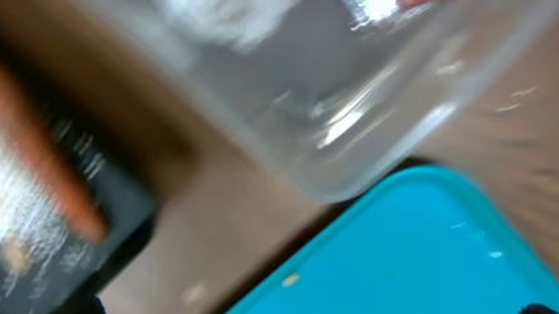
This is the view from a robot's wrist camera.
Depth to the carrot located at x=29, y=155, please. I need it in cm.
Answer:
Roughly 26 cm
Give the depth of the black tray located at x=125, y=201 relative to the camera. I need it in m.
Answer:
Roughly 0.29 m
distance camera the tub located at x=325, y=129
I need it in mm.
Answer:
Roughly 278 mm
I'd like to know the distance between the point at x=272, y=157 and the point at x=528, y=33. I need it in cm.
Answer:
Roughly 19 cm
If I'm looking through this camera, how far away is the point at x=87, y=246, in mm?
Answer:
Roughly 297 mm
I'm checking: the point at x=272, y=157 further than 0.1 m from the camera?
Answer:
Yes
